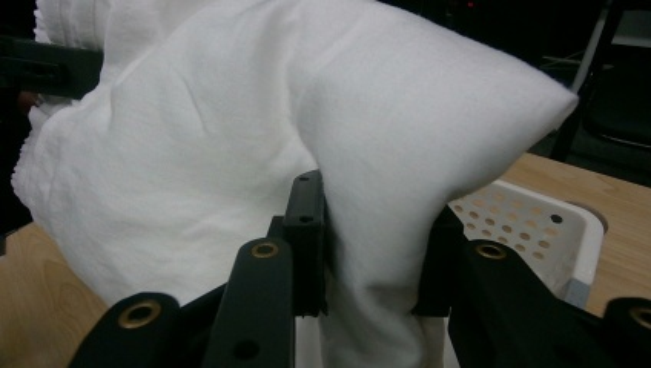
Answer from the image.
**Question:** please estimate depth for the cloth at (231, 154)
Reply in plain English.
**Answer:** The cloth at (231, 154) has a depth from the camera of 106 mm.

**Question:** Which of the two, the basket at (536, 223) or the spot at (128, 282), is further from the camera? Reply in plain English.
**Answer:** Checking the basket at (536, 223) against the spot at (128, 282), the farther from the camera turns out to be the basket at (536, 223).

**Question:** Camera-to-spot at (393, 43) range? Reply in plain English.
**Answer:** From where the picture was taken, the spot at (393, 43) is about 72 mm away.

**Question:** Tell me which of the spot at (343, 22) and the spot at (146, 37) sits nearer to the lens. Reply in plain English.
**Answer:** Between the spot at (146, 37) and the spot at (343, 22), the nearer to the camera turns out to be the spot at (343, 22).

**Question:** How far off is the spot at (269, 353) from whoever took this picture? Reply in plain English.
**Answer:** Seen from the camera, the spot at (269, 353) lies at a depth of 45 mm.

